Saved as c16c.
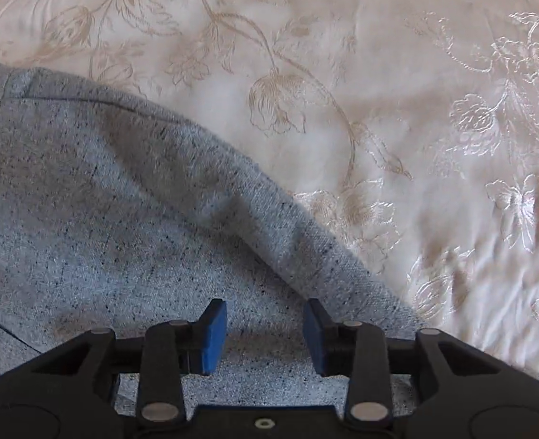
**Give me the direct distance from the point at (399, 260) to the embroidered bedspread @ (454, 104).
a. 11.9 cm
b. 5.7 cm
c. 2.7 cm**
a. 11.9 cm

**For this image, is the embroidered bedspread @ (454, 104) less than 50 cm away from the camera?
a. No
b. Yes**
b. Yes

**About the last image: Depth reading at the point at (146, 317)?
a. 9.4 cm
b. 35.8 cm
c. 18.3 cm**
c. 18.3 cm

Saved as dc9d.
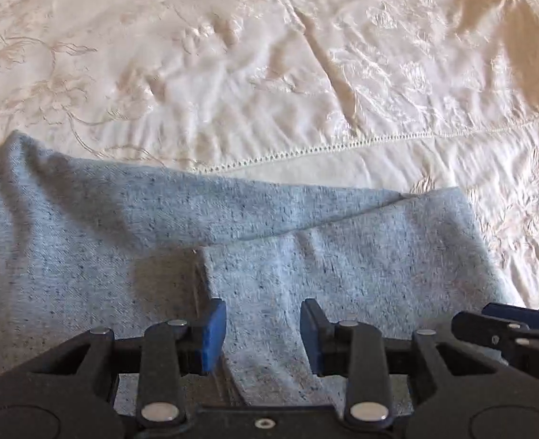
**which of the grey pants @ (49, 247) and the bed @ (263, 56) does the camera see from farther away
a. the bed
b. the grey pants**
a. the bed

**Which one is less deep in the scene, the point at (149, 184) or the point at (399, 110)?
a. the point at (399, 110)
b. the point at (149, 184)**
b. the point at (149, 184)

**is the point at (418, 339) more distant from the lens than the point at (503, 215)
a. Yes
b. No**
b. No

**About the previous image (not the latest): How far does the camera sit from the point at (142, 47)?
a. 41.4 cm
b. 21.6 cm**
b. 21.6 cm

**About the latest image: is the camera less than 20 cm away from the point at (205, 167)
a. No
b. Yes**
a. No

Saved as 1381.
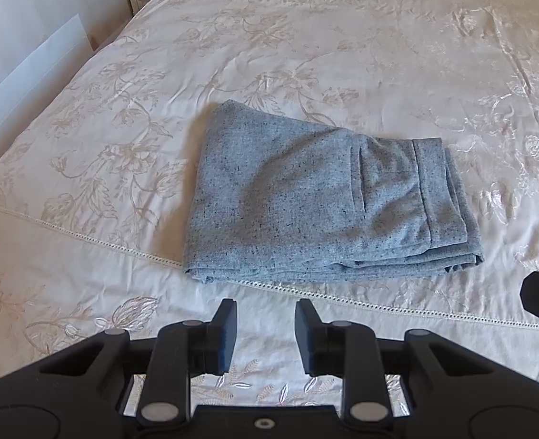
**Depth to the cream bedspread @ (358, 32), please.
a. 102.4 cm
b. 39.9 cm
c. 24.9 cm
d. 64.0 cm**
d. 64.0 cm

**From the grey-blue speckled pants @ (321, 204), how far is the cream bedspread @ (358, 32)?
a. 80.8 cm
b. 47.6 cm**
b. 47.6 cm

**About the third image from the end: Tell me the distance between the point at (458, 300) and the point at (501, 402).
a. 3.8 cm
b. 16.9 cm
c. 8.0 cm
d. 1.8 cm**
b. 16.9 cm

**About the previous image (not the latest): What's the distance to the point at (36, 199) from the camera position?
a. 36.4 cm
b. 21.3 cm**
b. 21.3 cm

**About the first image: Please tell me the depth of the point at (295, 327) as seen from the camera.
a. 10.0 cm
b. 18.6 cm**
b. 18.6 cm

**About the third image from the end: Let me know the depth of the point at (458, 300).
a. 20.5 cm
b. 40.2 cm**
a. 20.5 cm

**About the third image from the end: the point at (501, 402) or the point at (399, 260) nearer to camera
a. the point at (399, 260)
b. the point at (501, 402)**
b. the point at (501, 402)

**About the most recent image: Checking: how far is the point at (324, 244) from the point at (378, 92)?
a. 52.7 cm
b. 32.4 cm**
b. 32.4 cm

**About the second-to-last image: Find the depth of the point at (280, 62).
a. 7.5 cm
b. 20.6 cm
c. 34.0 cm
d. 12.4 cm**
c. 34.0 cm

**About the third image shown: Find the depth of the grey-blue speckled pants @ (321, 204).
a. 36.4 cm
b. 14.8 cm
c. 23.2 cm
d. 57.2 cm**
a. 36.4 cm

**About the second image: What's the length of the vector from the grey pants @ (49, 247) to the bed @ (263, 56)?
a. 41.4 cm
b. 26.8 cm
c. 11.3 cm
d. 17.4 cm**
b. 26.8 cm

